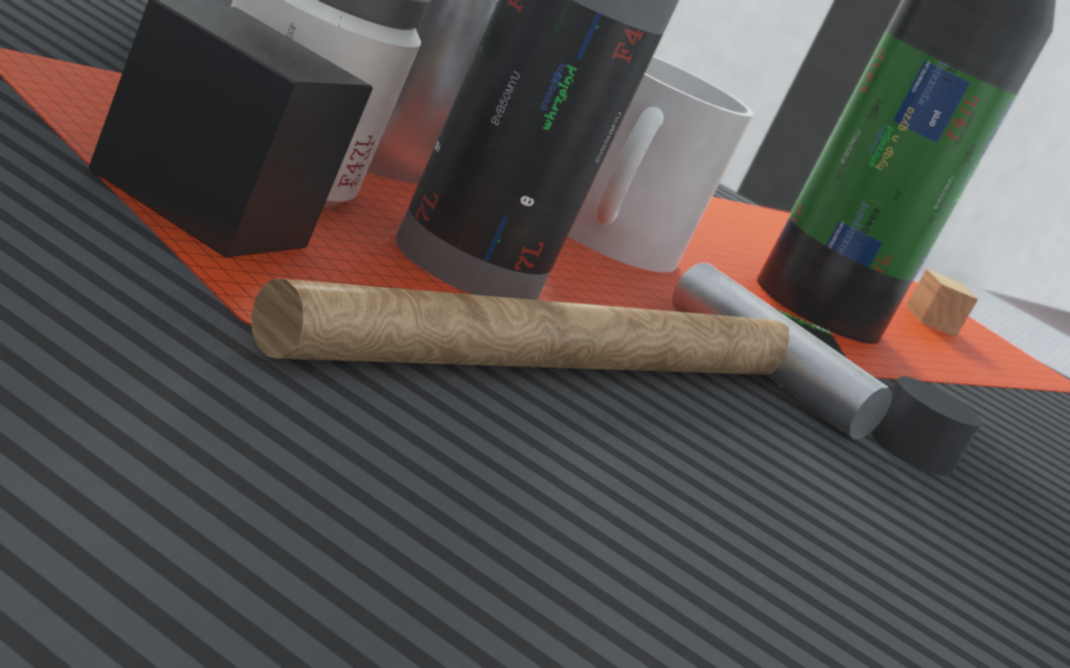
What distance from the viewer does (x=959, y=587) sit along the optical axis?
561 millimetres

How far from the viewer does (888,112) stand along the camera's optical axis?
0.791 metres

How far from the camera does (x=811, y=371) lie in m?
0.669

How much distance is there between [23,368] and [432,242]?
236mm

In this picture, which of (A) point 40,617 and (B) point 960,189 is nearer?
(A) point 40,617

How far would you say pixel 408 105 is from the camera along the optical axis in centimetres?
70.7

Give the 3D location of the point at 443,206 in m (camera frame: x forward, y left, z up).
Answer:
(0.616, 0.037, 0.051)

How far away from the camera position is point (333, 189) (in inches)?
24.77

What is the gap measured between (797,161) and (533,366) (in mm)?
2473

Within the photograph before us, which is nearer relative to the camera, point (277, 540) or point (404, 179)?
point (277, 540)

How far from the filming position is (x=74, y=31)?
28.40 inches

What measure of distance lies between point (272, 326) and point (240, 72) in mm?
103

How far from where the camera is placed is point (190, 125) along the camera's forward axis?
0.540m

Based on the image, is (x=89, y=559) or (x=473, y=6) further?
(x=473, y=6)

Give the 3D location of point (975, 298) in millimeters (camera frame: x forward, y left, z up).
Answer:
(939, -268, 22)

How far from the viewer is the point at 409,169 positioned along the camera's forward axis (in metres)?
0.726

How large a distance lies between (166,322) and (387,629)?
14.9cm

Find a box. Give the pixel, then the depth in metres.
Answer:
(228,128), 0.533 metres

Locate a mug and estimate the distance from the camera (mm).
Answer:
(661,169), 750 mm
